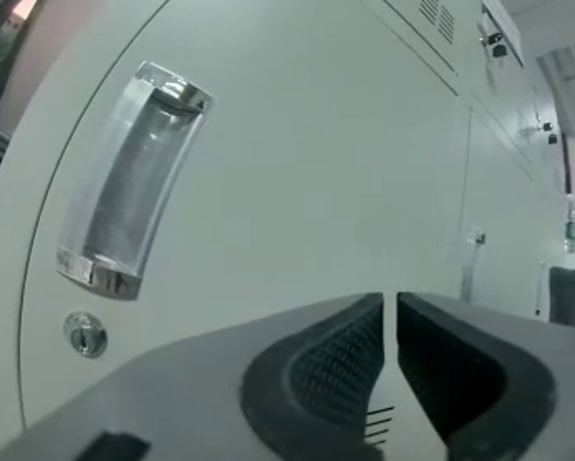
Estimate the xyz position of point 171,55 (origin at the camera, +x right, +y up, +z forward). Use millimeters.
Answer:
(-69, 86, 118)

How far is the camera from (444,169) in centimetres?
20.0

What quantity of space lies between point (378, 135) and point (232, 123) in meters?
0.10

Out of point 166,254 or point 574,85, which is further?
point 574,85

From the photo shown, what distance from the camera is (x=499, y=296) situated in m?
0.25

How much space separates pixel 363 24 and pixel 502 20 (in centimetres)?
48.7

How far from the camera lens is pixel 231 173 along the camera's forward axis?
0.448 ft

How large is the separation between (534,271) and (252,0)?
54.2 cm

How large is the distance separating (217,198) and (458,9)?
408 millimetres

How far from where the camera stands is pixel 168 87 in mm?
120

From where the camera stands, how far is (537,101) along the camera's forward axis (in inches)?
13.79

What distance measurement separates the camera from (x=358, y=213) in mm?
166

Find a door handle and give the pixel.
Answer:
(126,181)

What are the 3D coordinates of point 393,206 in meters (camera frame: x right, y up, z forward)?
(0.078, 0.016, 0.177)

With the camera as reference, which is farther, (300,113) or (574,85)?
(574,85)

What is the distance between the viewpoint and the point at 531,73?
1.116 ft

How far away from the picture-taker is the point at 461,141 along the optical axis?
212 mm

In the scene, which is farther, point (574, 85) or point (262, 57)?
point (574, 85)
